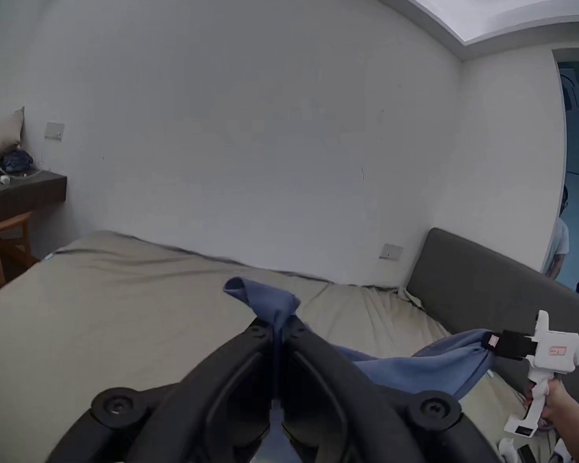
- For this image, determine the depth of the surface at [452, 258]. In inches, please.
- around 43.8 inches
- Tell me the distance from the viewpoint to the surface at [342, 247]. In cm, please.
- around 125.5 centimetres
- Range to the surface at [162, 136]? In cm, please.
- around 89.5 centimetres
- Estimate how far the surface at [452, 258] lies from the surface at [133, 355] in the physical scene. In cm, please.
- around 153.3 centimetres
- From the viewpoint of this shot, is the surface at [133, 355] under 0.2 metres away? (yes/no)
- no
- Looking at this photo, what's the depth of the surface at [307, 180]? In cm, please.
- around 110.2 centimetres
